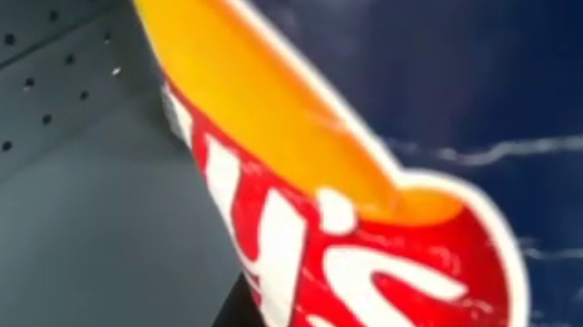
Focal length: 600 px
How far is pixel [39, 64] from me, looking through this camera? No need to be exact.
=> 13 inches
Is the gap between the camera and pixel [28, 17] smaller than 6 inches? (yes/no)
=> no
Quick one: depth of pixel [26, 88]? No need to be exact.
=> 13 inches
